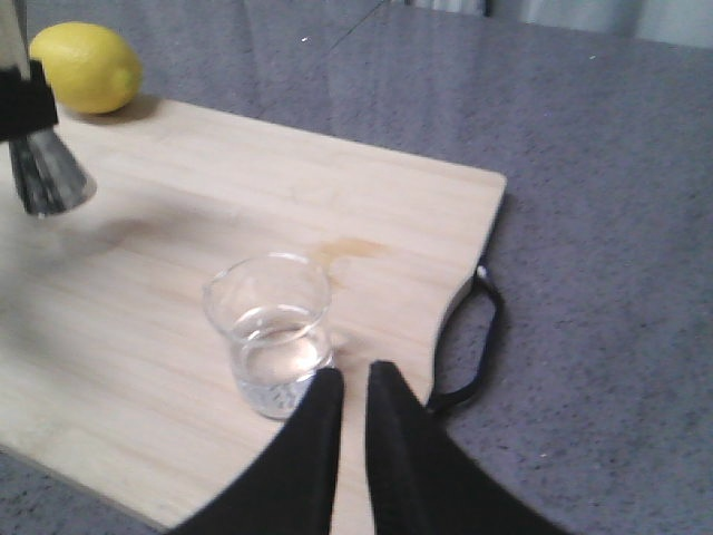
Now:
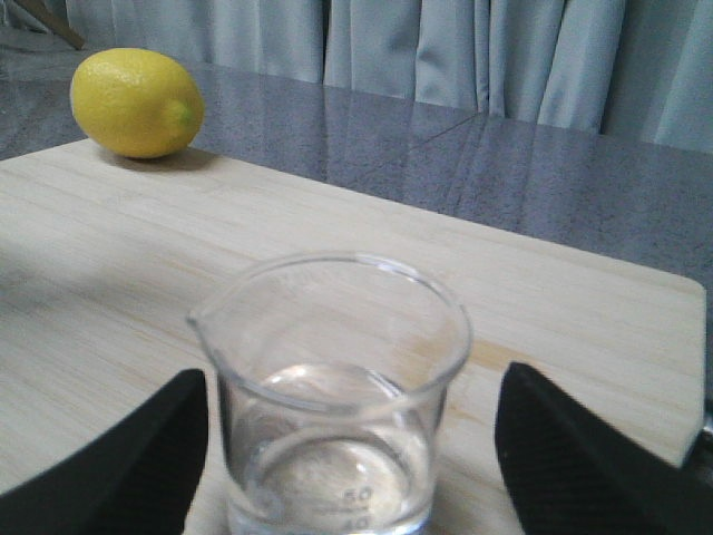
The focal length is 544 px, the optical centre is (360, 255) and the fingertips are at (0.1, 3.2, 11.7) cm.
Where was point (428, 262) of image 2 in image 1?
[327, 183]
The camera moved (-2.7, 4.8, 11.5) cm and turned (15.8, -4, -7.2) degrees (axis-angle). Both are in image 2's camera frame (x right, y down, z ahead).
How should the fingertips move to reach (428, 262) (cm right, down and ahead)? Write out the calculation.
In image 1: (327, 183)
Lens distortion: small
With the camera's turn undone = (327, 183) rotated by (-15.8, 4, 7.2) degrees = (365, 332)
Disparity in y = 332 - 262 = 70 px
Pixels from centre = 332 - 255 = 77 px
Depth = (focal length × move down - pixels from centre × move ahead) / disparity = (544 × 4.8 - 77 × 11.5) / 70 = (2611.2 - 885.5) / 70 = 1725.7 / 70 = 24.7 cm
Right of the camera = (x - centre x) × depth / focal length = (428 - 360) × 24.7 / 544 = 3.1 cm
Down from the camera = (y - centre y) × depth / focal length = (262 - 255) × 24.7 / 544 = 0.3 cm
From the fingertips = (right, down, depth) - fingertips = (3.1, 0.3, 24.7) - (0.1, 3.2, 11.7) = (3.0, -2.9, 13.0) cm
Is that point where the fingertips would close? no
